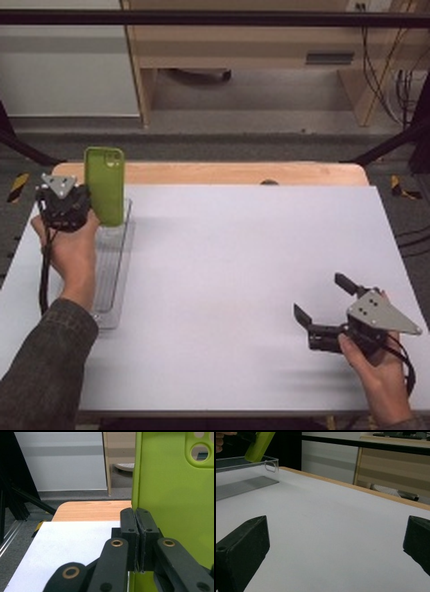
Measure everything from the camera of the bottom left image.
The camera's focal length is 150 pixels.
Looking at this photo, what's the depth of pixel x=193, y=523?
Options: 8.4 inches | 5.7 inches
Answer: 5.7 inches
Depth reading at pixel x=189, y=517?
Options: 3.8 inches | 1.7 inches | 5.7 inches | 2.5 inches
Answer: 5.7 inches
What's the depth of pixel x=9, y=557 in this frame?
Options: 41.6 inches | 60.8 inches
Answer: 41.6 inches
